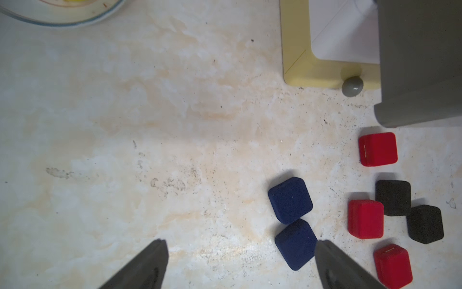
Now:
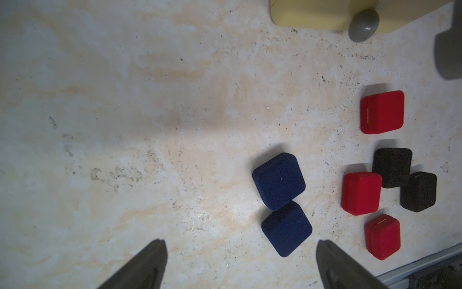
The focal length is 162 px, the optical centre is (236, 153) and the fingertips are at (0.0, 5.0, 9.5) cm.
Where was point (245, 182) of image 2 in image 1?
[262, 199]
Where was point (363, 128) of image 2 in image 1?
[362, 161]
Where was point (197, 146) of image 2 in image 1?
[226, 167]
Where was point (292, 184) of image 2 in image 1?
[301, 203]
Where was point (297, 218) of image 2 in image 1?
[306, 234]
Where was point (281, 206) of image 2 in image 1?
[292, 222]
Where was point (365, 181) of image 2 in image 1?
[367, 207]
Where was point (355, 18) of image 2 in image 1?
[345, 81]
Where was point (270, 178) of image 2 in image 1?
[283, 195]
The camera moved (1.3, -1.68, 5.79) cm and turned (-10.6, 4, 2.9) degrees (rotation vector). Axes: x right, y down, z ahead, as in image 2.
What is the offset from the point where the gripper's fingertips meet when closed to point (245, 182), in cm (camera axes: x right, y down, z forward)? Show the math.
In image 1: (262, 199)
Lens distortion: small, but non-square pixels can throw off triangulation
Estimated depth ≈ 21.1 cm
Right of the camera ≈ 1.2 cm
Down from the camera ≈ 3.6 cm
Offset = (right, down, depth) - fingertips = (1.2, 3.6, 21.1) - (0.0, 5.0, 9.5) = (1.2, -1.4, 11.6) cm
If I closed now, would that point be between the fingertips? no
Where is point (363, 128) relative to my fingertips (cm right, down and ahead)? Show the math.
In image 1: (362, 161)
Lens distortion: small
Without the rotation = (362, 161) rotated by (10.6, -4, -2.9) degrees = (346, 125)
Disparity in x = 346 - 363 = -17 px
Pixels from centre = 346 - 236 = 110 px
Depth = (focal length * move right - pixels from centre * move ahead) / disparity = (162 * 1.3 - 110 * 5.79) / (-17) = (210.6 - 636.9) / (-17) = -426.3 / (-17) = 25.1 cm
Right of the camera ≈ 19.7 cm
Down from the camera ≈ -3.7 cm
Offset = (right, down, depth) - fingertips = (19.7, -3.7, 25.1) - (0.0, 5.0, 9.5) = (19.7, -8.7, 15.6) cm
If I closed now, would that point be between the fingertips? no
